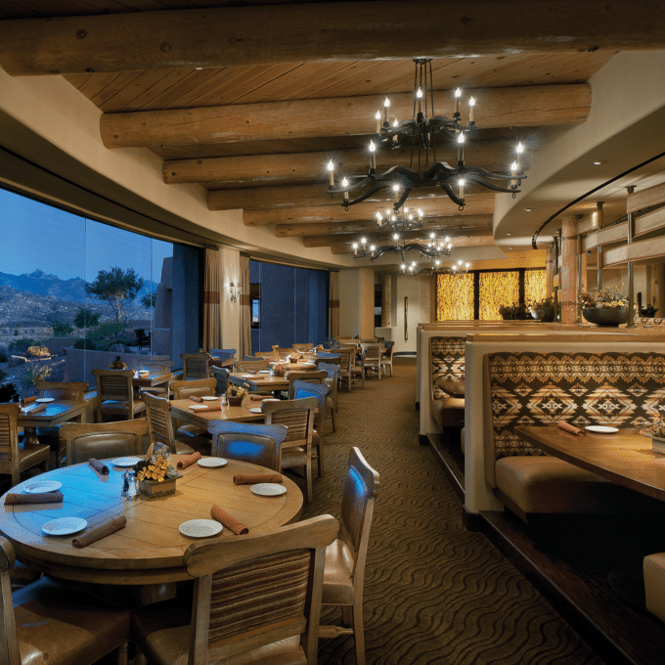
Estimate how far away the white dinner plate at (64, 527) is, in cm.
185.2
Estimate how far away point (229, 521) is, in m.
1.883
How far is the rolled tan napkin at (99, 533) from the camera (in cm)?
178.4
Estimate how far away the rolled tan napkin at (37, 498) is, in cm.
213.9
